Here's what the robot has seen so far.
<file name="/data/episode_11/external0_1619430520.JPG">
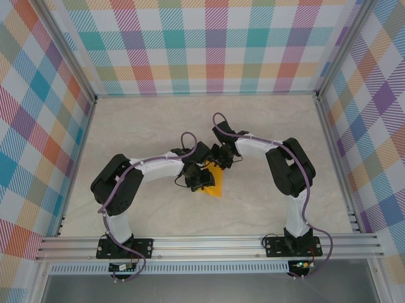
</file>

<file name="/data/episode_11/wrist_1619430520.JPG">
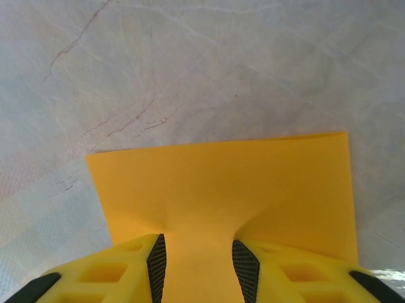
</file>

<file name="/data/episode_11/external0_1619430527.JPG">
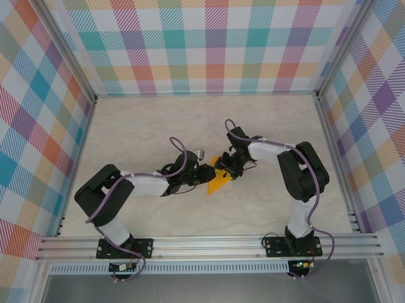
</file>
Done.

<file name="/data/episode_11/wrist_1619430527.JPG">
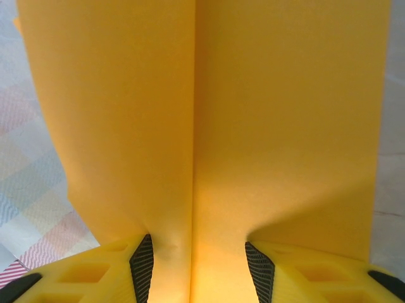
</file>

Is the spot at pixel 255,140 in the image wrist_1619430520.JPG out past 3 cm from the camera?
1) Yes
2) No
1) Yes
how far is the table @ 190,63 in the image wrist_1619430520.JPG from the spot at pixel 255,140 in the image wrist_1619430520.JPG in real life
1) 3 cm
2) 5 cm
1) 3 cm
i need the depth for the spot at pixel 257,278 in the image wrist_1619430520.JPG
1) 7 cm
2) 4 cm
1) 7 cm
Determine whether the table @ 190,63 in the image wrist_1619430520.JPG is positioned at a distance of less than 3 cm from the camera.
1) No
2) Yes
1) No
